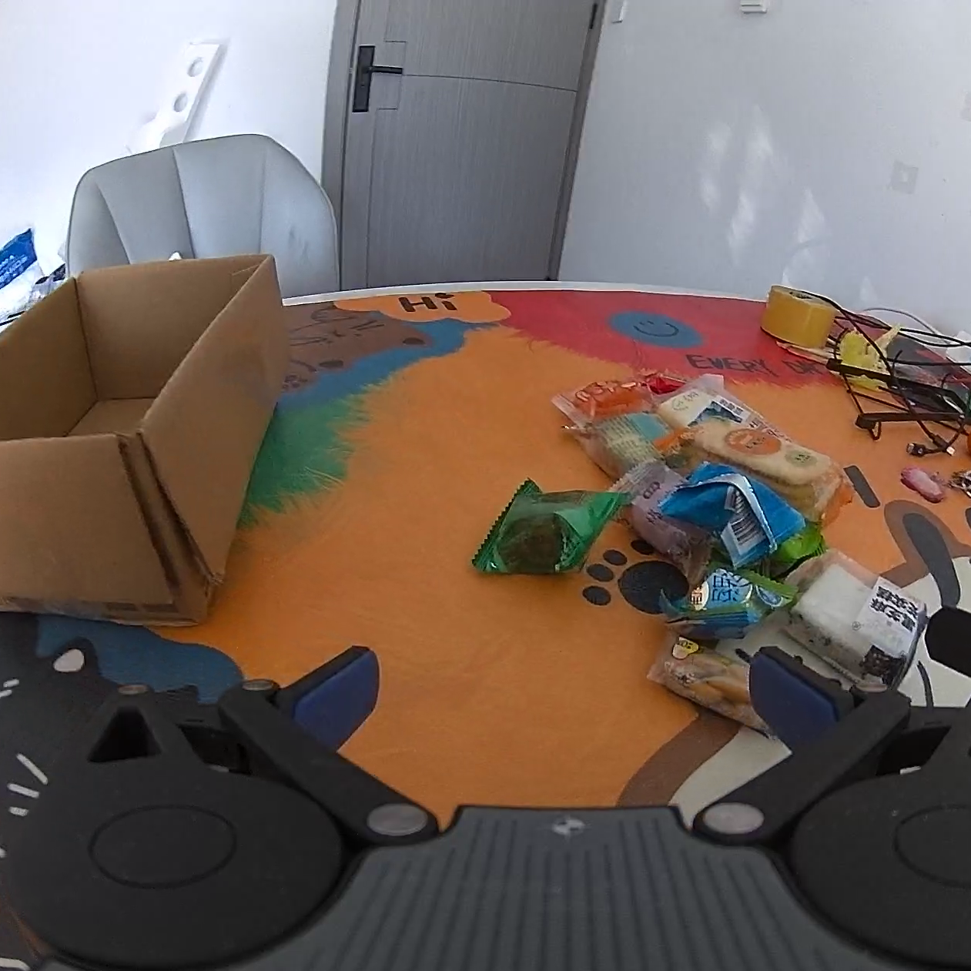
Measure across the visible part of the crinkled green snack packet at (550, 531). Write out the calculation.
Actual size ≈ 3.5 cm
Edge pixels: (544, 573), (556, 493)
Size in the image = √((556 − 544)² + (573 − 493)²) = 81 px
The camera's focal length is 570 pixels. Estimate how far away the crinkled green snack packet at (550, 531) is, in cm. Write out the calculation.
Depth = focal length × actual size ÷ size in the image = 570 × 3.5 ÷ 81 = 24.6 cm
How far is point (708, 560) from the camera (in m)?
0.26
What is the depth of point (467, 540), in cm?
27.3
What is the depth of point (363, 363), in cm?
39.8
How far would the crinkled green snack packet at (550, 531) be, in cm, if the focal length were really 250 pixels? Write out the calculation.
Depth = focal length × actual size ÷ size in the image = 250 × 3.5 ÷ 81 = 10.8 cm
